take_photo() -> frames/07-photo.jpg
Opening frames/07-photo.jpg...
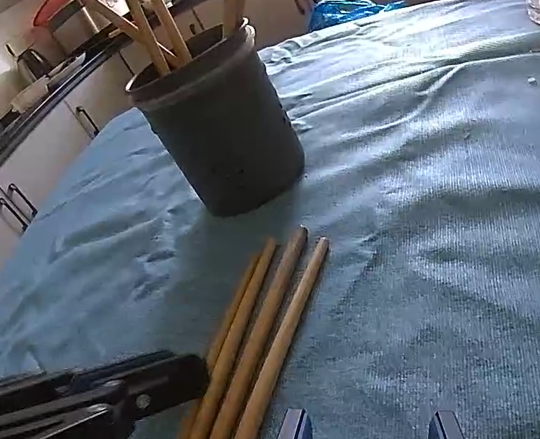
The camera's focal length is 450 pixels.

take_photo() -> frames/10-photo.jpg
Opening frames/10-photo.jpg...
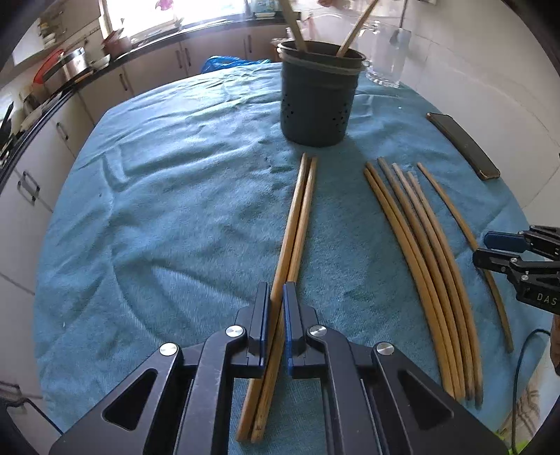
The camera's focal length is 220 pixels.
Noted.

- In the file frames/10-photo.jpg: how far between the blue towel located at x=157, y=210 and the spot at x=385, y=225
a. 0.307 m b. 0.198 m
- b
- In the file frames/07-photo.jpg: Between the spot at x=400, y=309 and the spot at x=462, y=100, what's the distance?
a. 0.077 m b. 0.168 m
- b
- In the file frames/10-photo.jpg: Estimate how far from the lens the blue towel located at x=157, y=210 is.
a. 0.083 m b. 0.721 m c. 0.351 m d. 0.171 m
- d
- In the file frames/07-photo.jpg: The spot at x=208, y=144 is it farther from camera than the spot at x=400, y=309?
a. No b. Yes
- b
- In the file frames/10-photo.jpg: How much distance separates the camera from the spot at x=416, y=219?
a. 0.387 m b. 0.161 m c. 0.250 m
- b
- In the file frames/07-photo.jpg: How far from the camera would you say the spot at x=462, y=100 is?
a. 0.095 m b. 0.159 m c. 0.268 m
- c
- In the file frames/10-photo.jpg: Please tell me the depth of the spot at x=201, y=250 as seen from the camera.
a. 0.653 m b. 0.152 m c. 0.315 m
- b
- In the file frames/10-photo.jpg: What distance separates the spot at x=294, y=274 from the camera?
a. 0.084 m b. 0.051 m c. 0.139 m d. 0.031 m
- c
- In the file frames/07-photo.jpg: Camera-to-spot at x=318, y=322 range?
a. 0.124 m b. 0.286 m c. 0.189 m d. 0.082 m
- c
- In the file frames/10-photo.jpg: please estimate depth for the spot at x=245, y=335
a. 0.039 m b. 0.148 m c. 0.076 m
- c
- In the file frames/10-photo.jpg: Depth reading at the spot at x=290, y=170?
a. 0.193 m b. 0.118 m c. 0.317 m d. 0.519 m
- a
